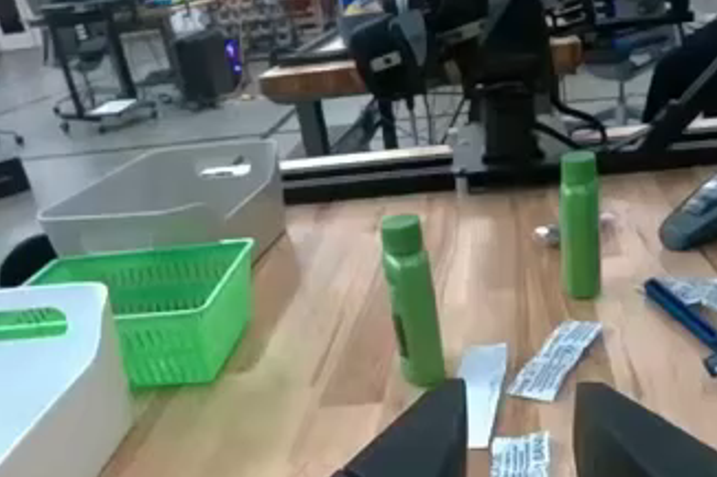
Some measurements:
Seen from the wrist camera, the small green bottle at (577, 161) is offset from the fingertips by 0.06 m right.
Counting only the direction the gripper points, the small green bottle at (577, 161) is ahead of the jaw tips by 0.36 m.
